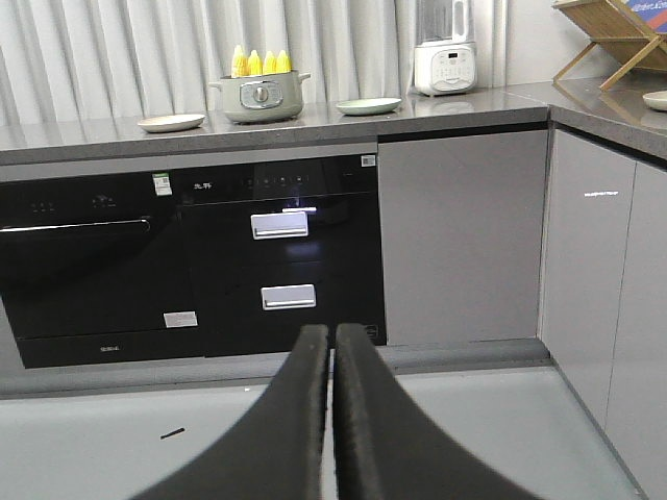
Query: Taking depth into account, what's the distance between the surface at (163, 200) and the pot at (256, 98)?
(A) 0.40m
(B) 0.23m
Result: A
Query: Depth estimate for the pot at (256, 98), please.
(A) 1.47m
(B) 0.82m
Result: A
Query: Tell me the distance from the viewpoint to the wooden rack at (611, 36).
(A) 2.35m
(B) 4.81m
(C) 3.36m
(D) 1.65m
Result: D
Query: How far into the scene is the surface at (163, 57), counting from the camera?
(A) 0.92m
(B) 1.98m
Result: B
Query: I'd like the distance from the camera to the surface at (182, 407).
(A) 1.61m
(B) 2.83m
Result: A
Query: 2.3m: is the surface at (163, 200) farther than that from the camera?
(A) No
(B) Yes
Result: A
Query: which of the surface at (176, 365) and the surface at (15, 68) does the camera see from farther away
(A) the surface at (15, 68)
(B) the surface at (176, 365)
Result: A
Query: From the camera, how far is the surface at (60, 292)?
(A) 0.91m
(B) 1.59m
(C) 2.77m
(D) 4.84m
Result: B
